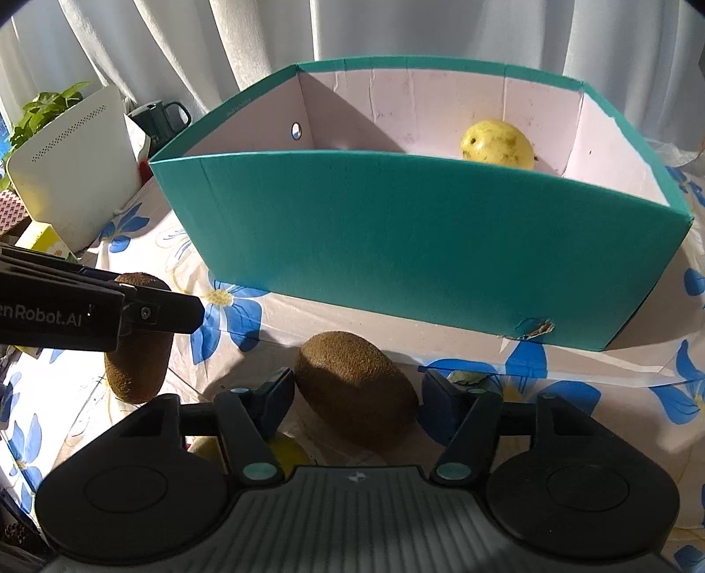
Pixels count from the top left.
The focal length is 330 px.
- estimated depth of the spot at pixel (x=119, y=147): 344 mm
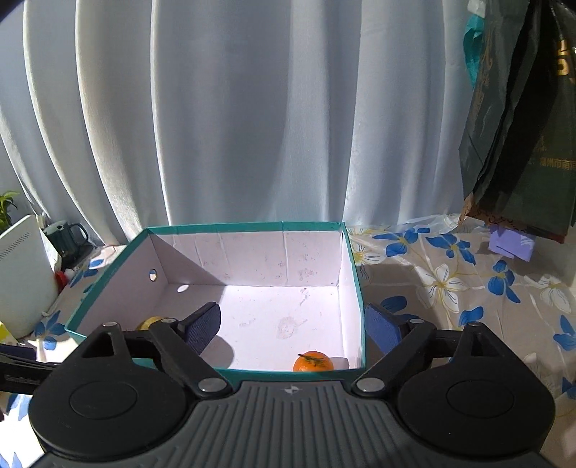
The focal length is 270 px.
- estimated depth of the spot at pixel (x=177, y=50): 309 mm
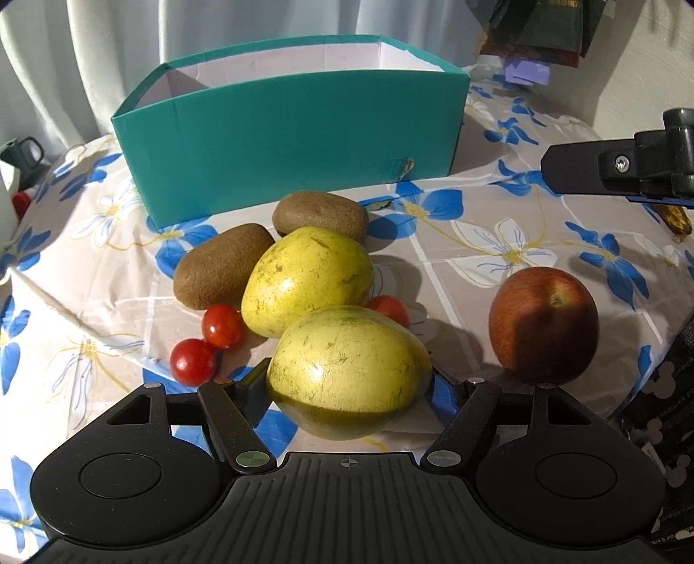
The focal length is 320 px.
- estimated depth of the spot at pixel (x=250, y=271): 181 mm
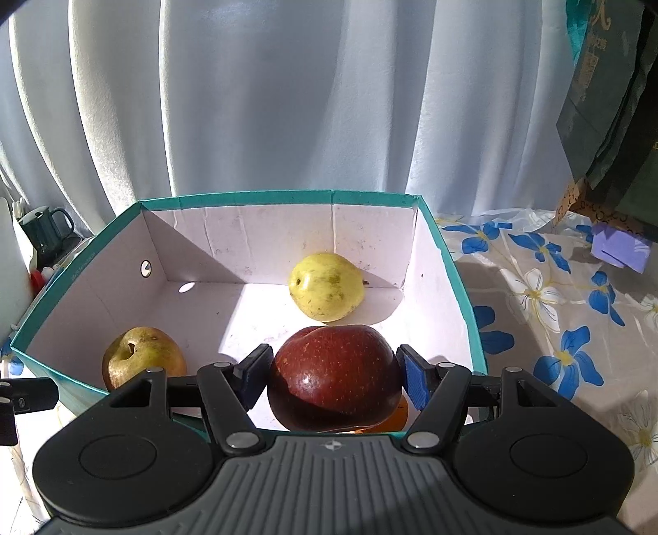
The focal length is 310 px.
- estimated depth of the spot at pixel (x=117, y=80): 266 mm
